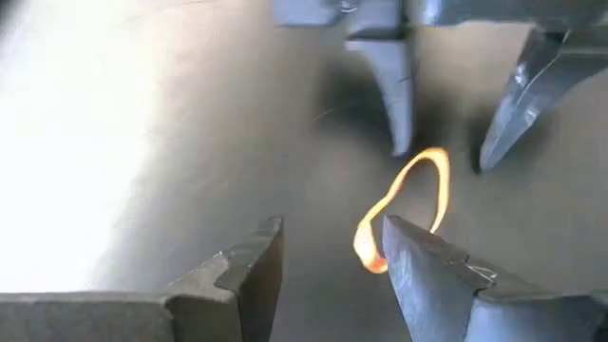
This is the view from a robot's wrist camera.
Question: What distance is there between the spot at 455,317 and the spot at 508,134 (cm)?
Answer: about 12 centimetres

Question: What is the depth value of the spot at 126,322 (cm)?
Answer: about 4 centimetres

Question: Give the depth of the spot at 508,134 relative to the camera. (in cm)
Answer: about 15 centimetres

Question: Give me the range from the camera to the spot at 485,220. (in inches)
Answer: about 6 inches

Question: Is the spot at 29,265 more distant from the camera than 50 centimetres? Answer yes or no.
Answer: no

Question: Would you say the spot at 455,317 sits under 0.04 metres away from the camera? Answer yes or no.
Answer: no

